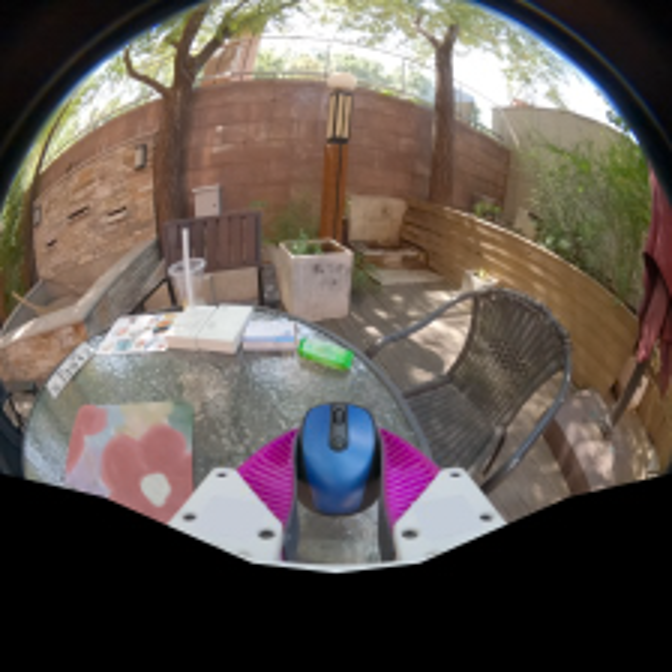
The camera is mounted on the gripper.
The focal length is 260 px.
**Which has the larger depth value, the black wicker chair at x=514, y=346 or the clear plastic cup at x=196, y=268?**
the black wicker chair

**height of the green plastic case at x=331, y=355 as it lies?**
1.6 centimeters

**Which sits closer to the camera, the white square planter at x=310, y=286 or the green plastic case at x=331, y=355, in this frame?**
the green plastic case

